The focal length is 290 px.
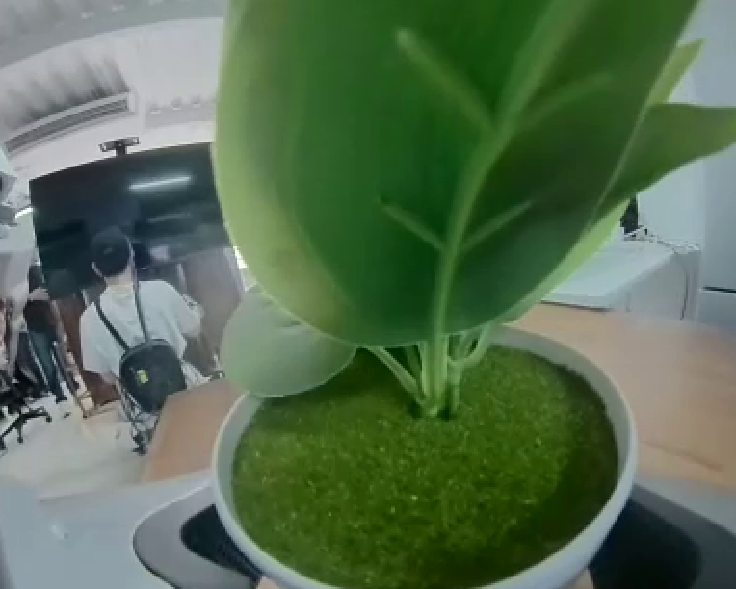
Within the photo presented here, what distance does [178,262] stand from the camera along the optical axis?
6.167 ft

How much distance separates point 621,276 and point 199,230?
2179 mm

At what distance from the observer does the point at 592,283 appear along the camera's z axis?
416 mm

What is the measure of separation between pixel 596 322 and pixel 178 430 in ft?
1.692

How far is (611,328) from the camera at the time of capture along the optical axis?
0.282m

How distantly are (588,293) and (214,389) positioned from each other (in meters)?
0.556

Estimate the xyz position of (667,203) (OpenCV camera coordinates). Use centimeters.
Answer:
(124.4, -44.7, 82.7)

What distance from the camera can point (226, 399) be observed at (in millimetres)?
326

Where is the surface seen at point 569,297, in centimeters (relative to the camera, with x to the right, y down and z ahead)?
(31.4, -0.2, 38.8)

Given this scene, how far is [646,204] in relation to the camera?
3.033 feet

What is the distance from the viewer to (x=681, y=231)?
0.783 metres

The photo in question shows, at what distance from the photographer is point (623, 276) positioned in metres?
0.421

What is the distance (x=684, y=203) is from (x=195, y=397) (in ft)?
5.381

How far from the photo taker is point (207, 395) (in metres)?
0.345

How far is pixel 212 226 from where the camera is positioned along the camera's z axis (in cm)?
188.9

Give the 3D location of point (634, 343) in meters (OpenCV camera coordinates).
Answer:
(0.289, 0.048, 0.232)
